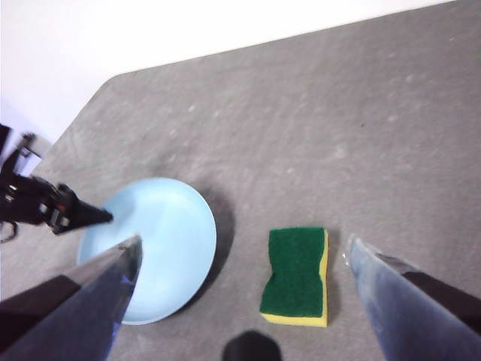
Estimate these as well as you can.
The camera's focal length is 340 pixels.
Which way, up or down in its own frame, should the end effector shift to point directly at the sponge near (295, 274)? The gripper should go down.
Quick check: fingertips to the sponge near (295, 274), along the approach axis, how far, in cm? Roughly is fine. Roughly 18 centimeters.
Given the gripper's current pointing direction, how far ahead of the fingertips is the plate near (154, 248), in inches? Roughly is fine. Still 13 inches.
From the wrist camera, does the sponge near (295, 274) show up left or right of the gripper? It's right for the sponge near (295, 274).
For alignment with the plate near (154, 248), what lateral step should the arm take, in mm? 138 millimeters to the left, approximately.
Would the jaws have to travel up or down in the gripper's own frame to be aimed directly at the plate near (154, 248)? The gripper should go down.
